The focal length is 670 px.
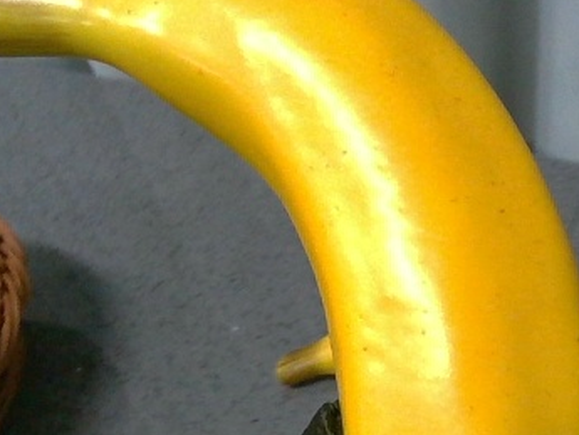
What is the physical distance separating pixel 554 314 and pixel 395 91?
0.034m

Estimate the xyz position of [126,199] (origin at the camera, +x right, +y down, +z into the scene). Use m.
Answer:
(-0.111, -0.012, 0.487)

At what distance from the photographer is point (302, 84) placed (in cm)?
8.8

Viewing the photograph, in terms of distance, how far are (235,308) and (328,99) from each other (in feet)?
1.010

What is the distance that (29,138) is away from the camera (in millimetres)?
583

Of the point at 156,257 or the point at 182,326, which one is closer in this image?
the point at 182,326

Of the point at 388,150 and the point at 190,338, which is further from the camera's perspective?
the point at 190,338

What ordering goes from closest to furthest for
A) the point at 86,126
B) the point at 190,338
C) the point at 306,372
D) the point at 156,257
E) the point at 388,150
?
1. the point at 388,150
2. the point at 306,372
3. the point at 190,338
4. the point at 156,257
5. the point at 86,126

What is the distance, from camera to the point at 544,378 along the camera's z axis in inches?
2.86

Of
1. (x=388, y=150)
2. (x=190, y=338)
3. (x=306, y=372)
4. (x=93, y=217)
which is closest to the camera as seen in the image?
(x=388, y=150)

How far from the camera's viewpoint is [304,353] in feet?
1.081

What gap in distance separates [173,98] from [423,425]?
2.40 inches

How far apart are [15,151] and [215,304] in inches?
10.68

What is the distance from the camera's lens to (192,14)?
9.8cm

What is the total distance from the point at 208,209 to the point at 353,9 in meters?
0.372

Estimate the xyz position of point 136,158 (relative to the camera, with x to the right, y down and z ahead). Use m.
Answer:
(-0.111, -0.043, 0.521)

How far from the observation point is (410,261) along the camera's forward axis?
0.078 metres

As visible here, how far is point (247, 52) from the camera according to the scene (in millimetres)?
92

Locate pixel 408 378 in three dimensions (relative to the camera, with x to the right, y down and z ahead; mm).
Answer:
(14, 18, 75)

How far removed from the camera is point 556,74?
16.25 inches

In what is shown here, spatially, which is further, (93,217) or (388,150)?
(93,217)

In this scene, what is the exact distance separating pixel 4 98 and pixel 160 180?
23.6cm

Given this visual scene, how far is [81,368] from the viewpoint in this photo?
1.250 ft
